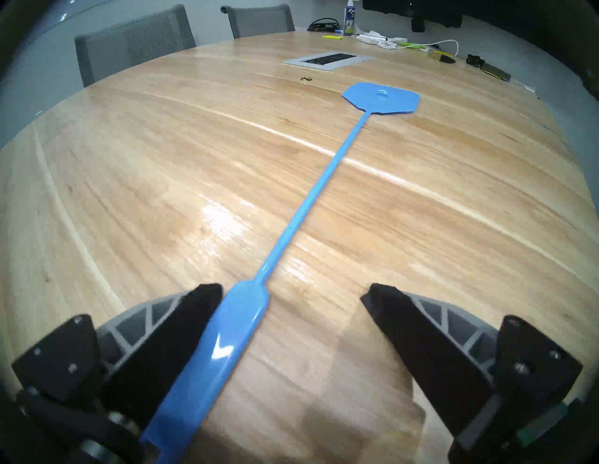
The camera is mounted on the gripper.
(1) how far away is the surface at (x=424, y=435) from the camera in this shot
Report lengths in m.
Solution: About 0.08 meters from the camera.
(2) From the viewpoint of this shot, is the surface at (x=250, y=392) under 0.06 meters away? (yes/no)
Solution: No
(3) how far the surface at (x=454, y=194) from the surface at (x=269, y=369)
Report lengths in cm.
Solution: Straight line: 19 centimeters.
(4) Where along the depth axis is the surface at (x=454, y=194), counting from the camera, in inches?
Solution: That's 7 inches.
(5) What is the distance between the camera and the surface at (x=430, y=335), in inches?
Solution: It's roughly 3 inches from the lens.
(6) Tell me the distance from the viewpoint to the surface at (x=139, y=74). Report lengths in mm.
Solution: Roughly 463 millimeters.
